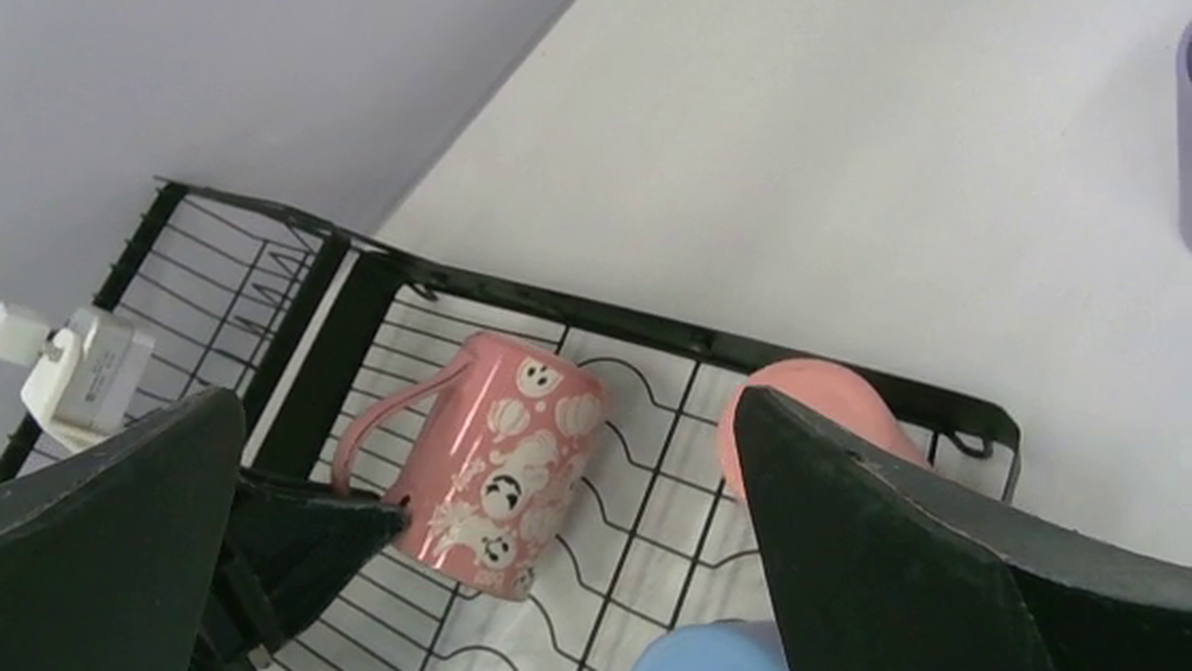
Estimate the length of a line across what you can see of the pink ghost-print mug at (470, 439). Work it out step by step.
True span ~ 11.6 cm
Endpoints: (414, 557), (519, 340)
Span in pixels = sqrt((519 - 414)**2 + (557 - 340)**2) = 241 px
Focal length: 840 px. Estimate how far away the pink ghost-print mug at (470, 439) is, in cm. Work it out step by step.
Depth = focal length * true span / span in pixels = 840 * 11.6 / 241 = 40.4 cm
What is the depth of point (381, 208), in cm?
74.7
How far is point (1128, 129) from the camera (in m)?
0.431
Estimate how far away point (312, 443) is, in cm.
57.4
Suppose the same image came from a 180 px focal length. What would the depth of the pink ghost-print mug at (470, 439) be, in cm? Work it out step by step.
Depth = focal length * true span / span in pixels = 180 * 11.6 / 241 = 8.7 cm
